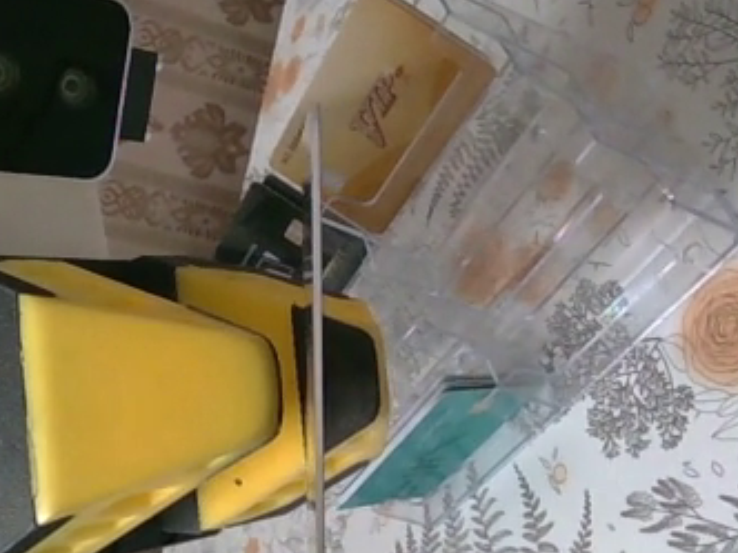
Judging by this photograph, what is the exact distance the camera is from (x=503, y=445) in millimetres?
374

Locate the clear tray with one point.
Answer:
[572,214]

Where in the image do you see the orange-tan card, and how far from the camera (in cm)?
(390,101), 33.5 cm

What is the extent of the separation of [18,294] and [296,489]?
68 mm

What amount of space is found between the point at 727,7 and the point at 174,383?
0.905 feet

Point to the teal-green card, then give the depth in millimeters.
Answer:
(450,440), 364 millimeters

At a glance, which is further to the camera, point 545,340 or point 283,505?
point 545,340

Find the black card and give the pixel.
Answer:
(334,252)

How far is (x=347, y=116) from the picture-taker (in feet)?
1.126

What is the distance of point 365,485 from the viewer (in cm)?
36.6

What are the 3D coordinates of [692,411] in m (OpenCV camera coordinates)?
(0.109, 0.046, 0.297)

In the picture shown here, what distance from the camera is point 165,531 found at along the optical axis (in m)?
0.184

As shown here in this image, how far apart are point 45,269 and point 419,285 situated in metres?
0.326

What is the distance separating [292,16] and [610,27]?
393mm

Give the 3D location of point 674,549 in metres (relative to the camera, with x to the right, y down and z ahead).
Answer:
(0.102, 0.091, 0.291)

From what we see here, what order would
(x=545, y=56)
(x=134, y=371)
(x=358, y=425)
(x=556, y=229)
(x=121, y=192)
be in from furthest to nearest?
(x=121, y=192), (x=545, y=56), (x=556, y=229), (x=358, y=425), (x=134, y=371)

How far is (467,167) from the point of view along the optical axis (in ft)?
1.466

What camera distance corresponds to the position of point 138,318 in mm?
128

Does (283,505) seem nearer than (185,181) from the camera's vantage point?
Yes

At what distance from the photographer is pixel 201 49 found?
30.57 inches

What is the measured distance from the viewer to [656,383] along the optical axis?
1.028 ft
